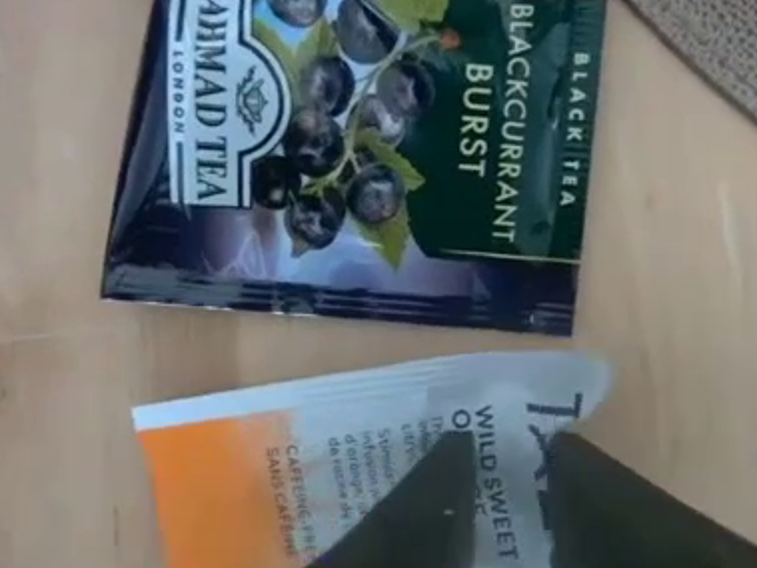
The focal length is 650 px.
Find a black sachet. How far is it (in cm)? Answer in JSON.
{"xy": [360, 135], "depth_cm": 10.0}
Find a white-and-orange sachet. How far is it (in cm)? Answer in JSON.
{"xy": [320, 495], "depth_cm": 11.2}
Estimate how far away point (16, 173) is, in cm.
10.8
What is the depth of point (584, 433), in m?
0.11
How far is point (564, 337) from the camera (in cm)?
10.7
